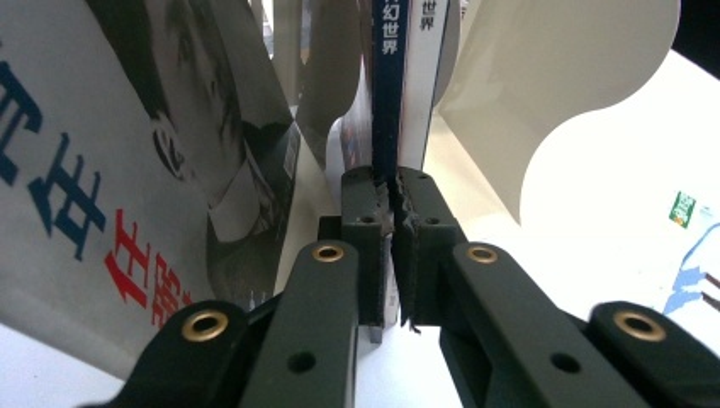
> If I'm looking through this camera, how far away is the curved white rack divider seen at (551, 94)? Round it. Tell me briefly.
Somewhere near 23 centimetres.
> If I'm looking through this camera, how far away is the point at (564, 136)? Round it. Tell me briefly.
Somewhere near 36 centimetres.
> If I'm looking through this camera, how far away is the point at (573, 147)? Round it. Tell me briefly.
Somewhere near 35 centimetres.
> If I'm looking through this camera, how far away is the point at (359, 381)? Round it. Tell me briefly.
Somewhere near 20 centimetres.
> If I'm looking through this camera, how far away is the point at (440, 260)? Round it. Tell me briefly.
Somewhere near 9 centimetres.
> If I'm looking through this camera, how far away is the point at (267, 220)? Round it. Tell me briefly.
Somewhere near 21 centimetres.
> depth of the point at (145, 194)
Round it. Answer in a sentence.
It's roughly 9 centimetres from the lens.
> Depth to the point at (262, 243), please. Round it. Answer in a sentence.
I'd say 20 centimetres.
